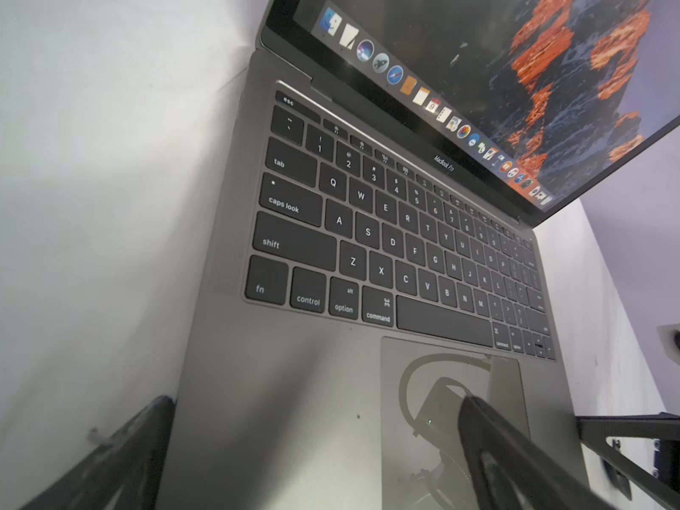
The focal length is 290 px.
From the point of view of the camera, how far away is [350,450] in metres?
0.117

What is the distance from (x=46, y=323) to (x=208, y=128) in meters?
0.088

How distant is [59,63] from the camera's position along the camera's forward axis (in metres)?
0.093

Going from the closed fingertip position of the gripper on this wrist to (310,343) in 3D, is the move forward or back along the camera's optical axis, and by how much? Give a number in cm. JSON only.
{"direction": "forward", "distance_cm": 2.1}

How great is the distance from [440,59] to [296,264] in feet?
0.458

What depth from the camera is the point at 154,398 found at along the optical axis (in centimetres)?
9.3

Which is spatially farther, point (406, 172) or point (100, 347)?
point (406, 172)

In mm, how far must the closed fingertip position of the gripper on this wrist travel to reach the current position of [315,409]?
18

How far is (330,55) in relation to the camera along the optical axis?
15.1 cm

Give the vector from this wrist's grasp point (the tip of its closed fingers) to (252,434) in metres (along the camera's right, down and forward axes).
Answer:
(-0.024, 0.007, 0.000)

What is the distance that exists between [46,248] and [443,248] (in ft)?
0.634

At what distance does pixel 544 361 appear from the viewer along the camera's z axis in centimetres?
24.5

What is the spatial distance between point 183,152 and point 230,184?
23 millimetres

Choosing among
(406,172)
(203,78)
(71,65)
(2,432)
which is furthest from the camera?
(406,172)

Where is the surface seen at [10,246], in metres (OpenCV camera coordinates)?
(-0.097, -0.002, 0.078)

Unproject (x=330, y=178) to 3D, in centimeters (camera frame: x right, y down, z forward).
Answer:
(-0.5, -3.7, 14.6)

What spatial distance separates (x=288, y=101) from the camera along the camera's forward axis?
0.143 meters

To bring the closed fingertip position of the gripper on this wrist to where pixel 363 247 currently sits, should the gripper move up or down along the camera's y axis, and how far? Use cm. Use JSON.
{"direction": "up", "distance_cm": 5.3}

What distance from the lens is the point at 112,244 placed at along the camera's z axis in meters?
0.093

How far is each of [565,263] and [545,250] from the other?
5.6 centimetres

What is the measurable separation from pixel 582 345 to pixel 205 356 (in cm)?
41.2

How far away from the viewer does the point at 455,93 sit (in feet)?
0.598

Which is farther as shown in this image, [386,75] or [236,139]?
[386,75]

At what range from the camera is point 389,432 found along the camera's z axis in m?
0.131

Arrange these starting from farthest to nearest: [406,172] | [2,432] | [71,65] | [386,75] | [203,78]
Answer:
[406,172], [386,75], [203,78], [71,65], [2,432]

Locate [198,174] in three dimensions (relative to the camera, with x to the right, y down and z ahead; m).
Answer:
(-0.059, -0.031, 0.116)

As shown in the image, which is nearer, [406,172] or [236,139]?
[236,139]
